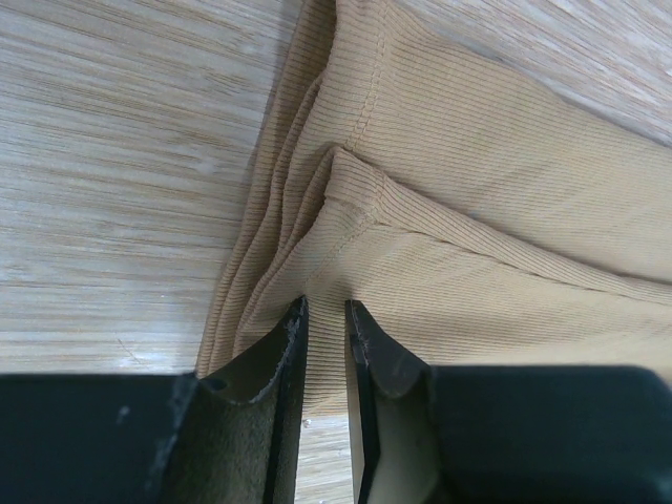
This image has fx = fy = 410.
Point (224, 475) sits 4.5 cm from the camera.
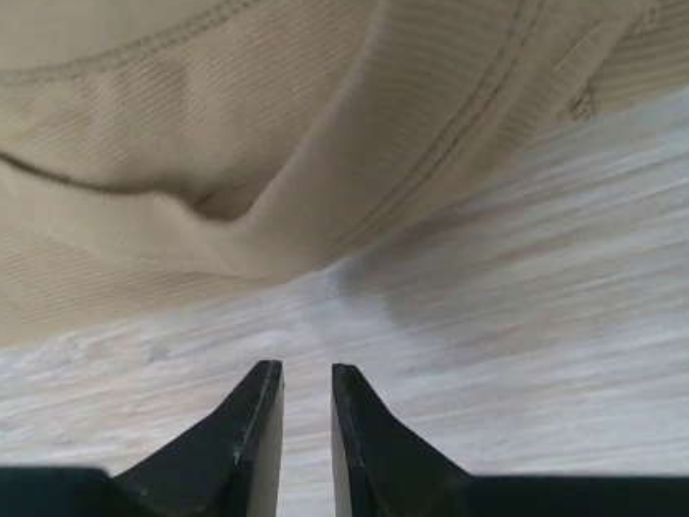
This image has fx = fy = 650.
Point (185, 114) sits 15.5 cm from the camera.
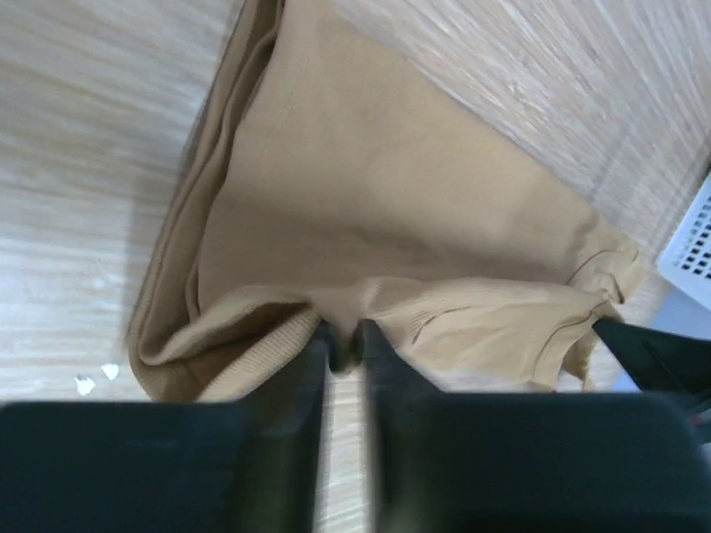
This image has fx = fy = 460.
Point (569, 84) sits 29.8 cm from the camera.
